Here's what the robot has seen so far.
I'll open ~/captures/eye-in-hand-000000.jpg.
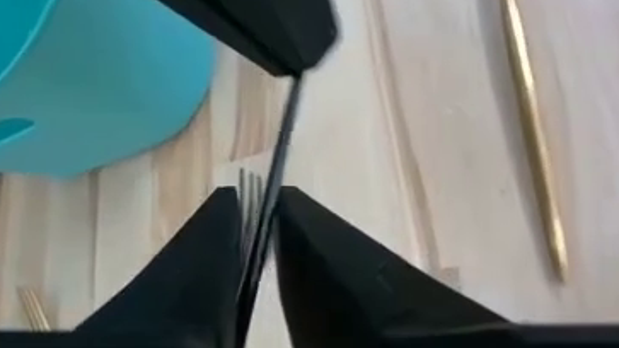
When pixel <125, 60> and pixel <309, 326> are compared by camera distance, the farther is pixel <125, 60>.
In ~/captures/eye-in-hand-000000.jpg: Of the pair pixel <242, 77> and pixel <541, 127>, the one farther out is pixel <242, 77>.
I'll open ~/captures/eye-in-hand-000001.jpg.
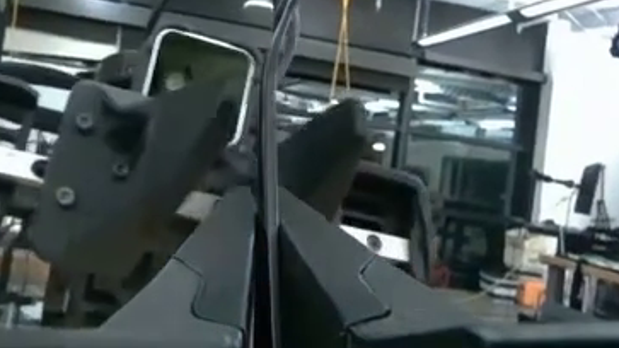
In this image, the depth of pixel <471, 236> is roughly 524.1 cm.
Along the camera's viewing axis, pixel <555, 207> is 462.8 cm out.
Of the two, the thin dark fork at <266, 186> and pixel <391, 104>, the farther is pixel <391, 104>.
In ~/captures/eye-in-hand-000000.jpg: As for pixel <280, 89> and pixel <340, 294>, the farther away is pixel <280, 89>.
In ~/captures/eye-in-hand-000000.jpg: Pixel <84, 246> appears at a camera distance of 31.5 cm.
